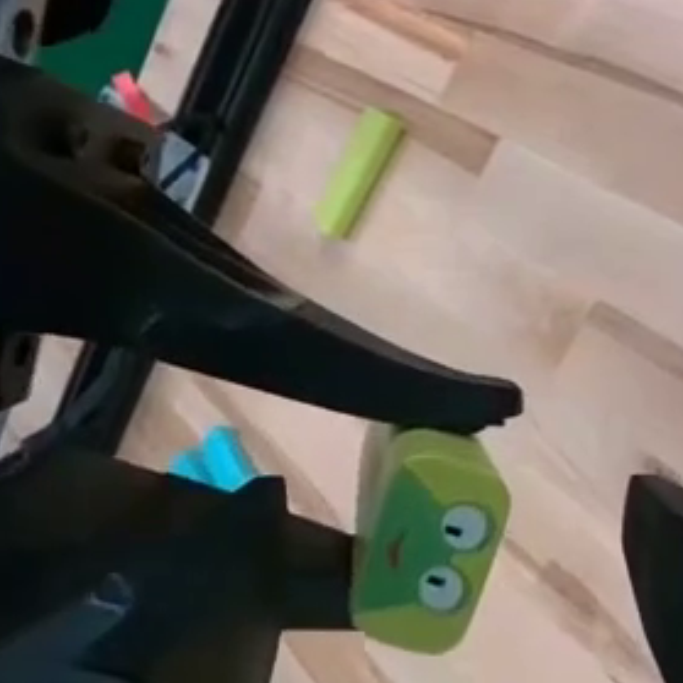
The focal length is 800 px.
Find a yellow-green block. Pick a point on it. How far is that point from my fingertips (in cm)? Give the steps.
Where the fingertips would meet: at (476, 518), depth ≈ 10.9 cm
Yellow-green block: at (380, 130), depth ≈ 45.6 cm
Ahead = object depth - fingertip depth = 45.6 - 10.9 = 34.7 cm
Right of the fingertips ≈ -2.1 cm
Down from the fingertips ≈ -16.2 cm
Total distance = sqrt(ahead^2 + right^2 + down^2) = sqrt(34.7^2 + (-2.1)^2 + (-16.2)^2) = 38.4 cm
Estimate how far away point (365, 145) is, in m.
0.461
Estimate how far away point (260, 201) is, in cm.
53.5
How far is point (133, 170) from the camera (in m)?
0.125
